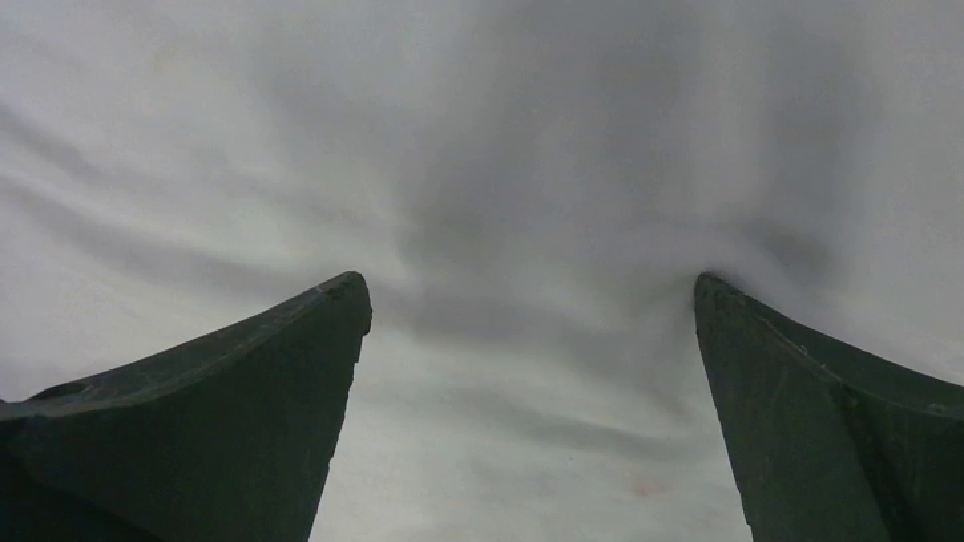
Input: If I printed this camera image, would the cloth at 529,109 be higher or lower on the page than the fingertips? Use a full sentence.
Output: In the camera image, the cloth at 529,109 appears higher than the fingertips.
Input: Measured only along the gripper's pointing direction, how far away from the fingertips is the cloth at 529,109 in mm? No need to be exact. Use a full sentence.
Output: The gripper's remaining advance to be level with the cloth at 529,109 is 34mm.
